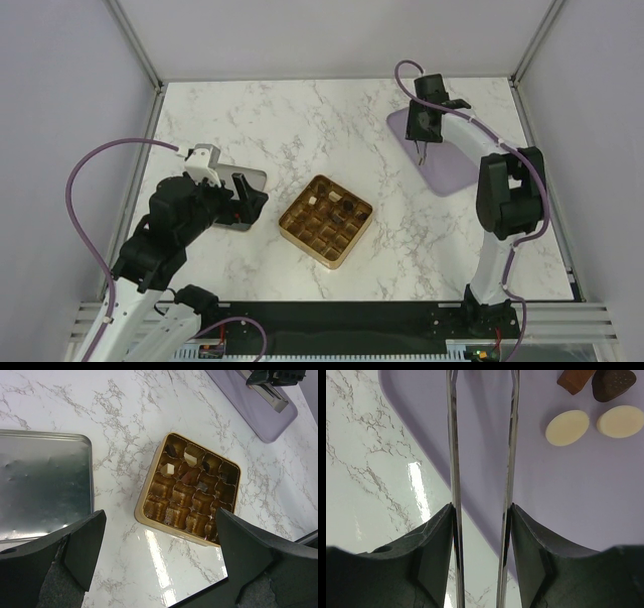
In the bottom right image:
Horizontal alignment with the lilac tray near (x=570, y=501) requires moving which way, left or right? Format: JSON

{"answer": "right"}

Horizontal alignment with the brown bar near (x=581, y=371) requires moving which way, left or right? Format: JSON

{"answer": "right"}

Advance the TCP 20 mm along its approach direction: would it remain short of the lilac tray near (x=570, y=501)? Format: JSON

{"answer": true}

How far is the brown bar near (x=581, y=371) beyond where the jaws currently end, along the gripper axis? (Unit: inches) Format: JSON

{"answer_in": 4.0}

